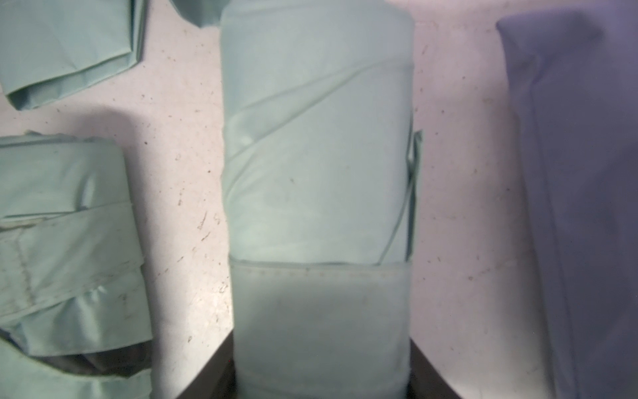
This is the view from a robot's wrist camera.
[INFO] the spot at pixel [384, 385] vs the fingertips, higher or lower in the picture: Lower.
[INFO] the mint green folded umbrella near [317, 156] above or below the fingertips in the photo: Above.
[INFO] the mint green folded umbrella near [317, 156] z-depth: 5.9 centimetres.
